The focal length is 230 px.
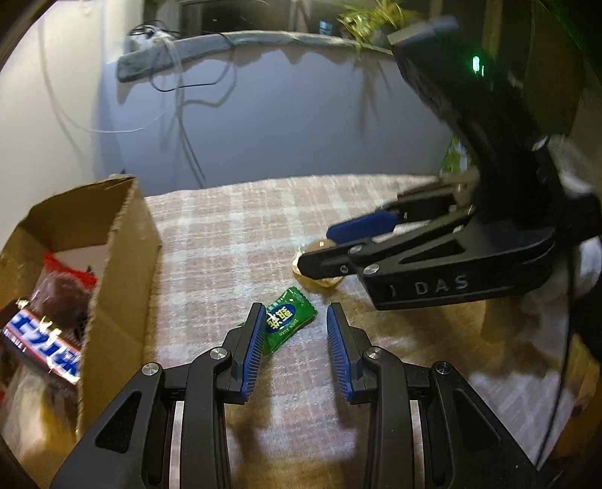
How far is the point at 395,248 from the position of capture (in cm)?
9.4

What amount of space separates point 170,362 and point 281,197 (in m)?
0.173

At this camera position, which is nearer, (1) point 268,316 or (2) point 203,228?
(1) point 268,316

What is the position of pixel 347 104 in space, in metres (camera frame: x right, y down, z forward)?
(0.144, -0.408, 0.545)

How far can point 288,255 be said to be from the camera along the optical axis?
176 mm

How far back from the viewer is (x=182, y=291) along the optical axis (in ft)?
0.477

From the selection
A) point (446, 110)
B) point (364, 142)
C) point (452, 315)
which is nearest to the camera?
point (446, 110)

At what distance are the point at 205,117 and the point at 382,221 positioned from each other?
54.4cm

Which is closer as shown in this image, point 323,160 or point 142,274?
point 142,274

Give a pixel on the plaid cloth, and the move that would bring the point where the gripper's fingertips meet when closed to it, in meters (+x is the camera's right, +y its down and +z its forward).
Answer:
(233, 241), offset (-0.050, -0.042, 0.049)

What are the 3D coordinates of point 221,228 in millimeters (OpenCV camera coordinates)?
(-63, -18, 188)

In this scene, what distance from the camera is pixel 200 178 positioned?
0.608m

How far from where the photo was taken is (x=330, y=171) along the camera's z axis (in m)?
0.705

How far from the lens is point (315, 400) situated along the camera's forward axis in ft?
0.357

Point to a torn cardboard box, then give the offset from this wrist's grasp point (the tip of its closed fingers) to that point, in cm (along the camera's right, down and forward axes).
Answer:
(124, 263), offset (-9.4, -2.7, -2.9)

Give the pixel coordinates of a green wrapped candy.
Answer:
[288, 324]

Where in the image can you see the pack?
[320, 280]

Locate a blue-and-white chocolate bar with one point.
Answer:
(41, 339)

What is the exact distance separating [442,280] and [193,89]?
1.998 ft

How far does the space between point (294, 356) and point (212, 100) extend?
58.0cm

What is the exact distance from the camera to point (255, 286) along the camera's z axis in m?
0.155

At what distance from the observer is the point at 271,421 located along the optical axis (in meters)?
0.099
